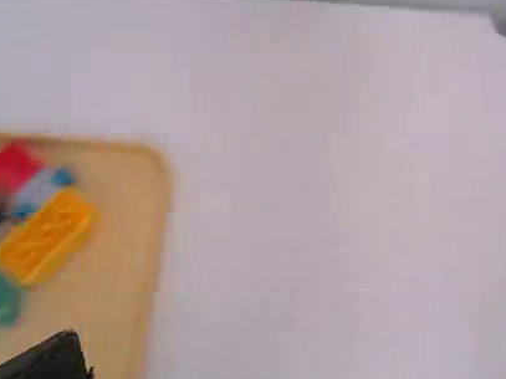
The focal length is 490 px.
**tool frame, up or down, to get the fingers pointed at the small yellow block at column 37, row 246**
Down.

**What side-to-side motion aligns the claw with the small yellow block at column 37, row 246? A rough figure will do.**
Left 0.19m.

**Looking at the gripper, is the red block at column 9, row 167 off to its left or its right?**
Left.

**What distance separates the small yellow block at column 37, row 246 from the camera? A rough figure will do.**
0.32m.

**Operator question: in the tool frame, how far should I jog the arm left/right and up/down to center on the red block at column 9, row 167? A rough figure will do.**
Left 0.22m and down 0.07m.

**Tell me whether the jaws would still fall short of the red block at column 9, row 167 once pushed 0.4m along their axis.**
No.

